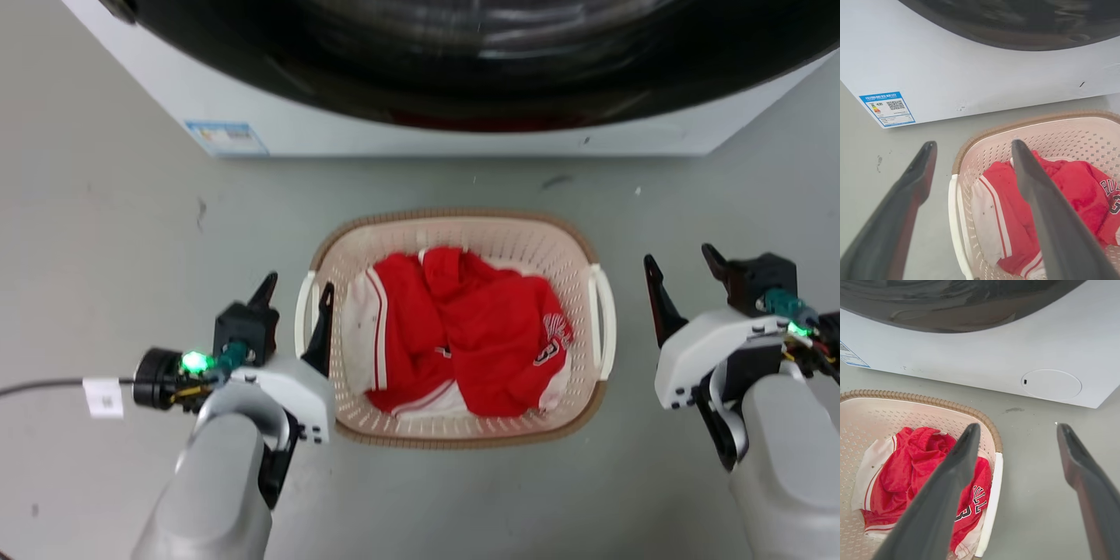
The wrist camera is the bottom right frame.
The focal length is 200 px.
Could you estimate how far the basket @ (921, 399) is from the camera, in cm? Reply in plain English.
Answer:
The distance from the camera to the basket @ (921, 399) is 31.9 centimetres.
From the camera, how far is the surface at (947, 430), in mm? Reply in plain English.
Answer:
Relative to the camera, the surface at (947, 430) sits at a depth of 386 millimetres.
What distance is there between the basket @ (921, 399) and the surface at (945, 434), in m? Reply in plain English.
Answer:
Measured in 3D, the distance from the basket @ (921, 399) to the surface at (945, 434) is 0.097 metres.
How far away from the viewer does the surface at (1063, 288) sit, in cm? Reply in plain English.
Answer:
The surface at (1063, 288) appears at a camera distance of 14.8 centimetres.
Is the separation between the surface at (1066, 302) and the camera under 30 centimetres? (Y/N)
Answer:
Y.
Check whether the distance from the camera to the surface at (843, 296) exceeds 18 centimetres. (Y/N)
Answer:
Y.
